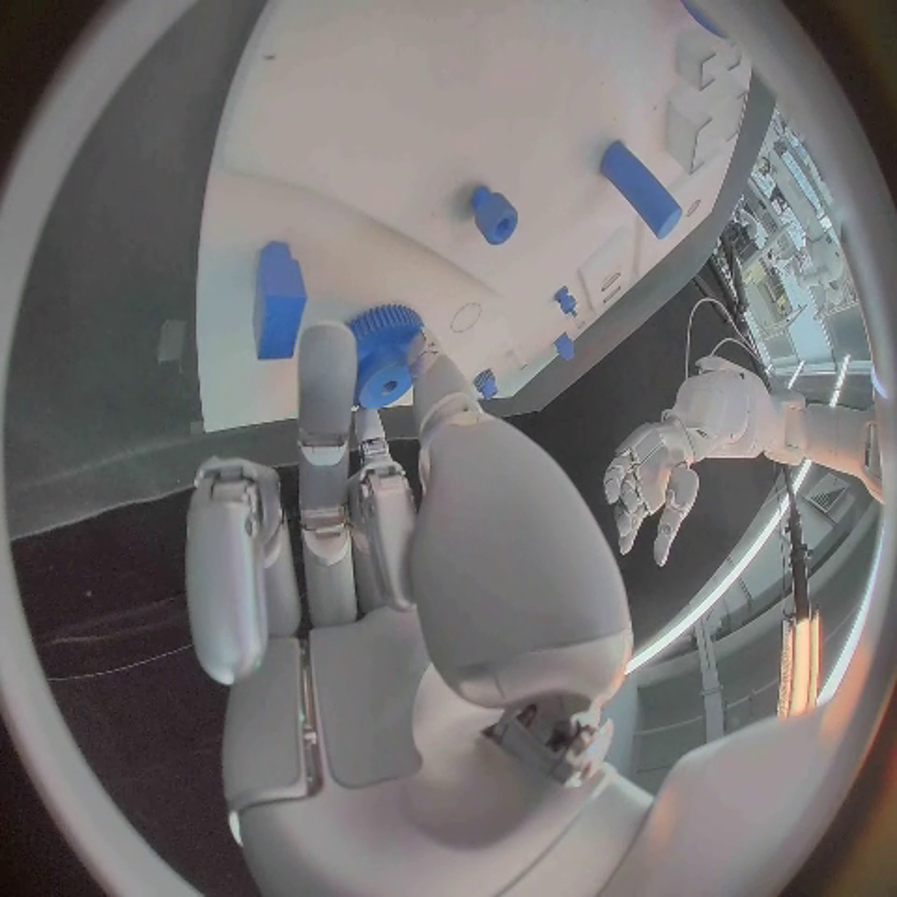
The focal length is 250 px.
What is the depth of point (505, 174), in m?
0.067
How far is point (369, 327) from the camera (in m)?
0.106
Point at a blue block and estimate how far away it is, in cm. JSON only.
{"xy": [283, 301], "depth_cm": 5.5}
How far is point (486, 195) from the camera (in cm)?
6.7
